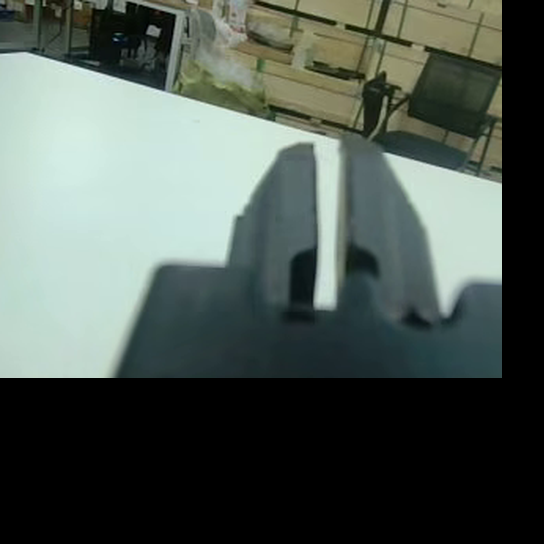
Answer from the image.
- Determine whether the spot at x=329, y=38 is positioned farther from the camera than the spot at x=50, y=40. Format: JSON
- {"estimate": false}
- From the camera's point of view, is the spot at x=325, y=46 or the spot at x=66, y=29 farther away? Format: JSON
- {"estimate": "spot at x=66, y=29"}
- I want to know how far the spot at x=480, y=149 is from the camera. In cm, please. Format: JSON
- {"estimate_cm": 259}
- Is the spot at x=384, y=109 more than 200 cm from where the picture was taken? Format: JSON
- {"estimate": true}
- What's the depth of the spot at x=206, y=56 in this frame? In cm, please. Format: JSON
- {"estimate_cm": 253}
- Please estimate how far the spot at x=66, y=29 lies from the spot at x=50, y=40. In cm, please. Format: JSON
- {"estimate_cm": 21}
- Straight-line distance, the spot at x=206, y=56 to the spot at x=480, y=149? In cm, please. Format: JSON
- {"estimate_cm": 166}
